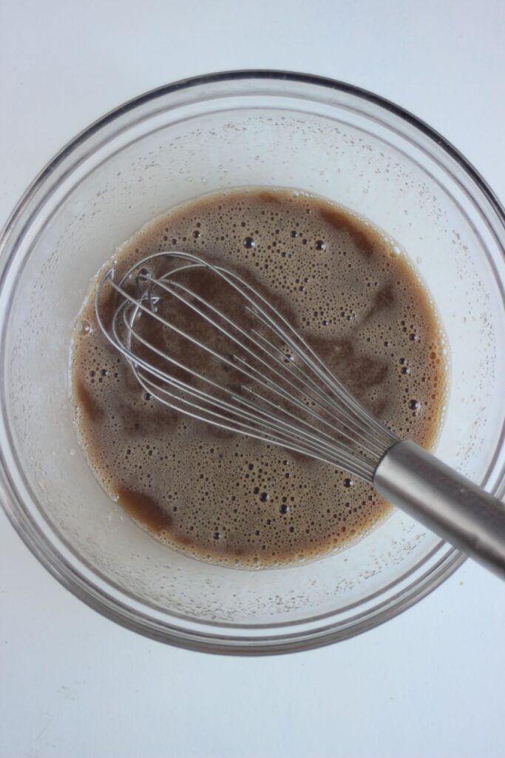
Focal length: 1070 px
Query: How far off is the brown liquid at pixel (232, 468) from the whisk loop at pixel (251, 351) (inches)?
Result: I get 2.1 inches.
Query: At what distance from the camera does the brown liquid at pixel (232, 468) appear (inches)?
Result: Roughly 17.3 inches from the viewpoint.
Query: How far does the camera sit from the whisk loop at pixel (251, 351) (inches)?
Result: About 16.5 inches.
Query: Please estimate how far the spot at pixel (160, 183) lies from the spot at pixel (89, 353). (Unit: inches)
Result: My estimate is 3.1 inches.
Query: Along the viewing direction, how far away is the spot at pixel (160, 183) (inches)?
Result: It's 17.8 inches away.
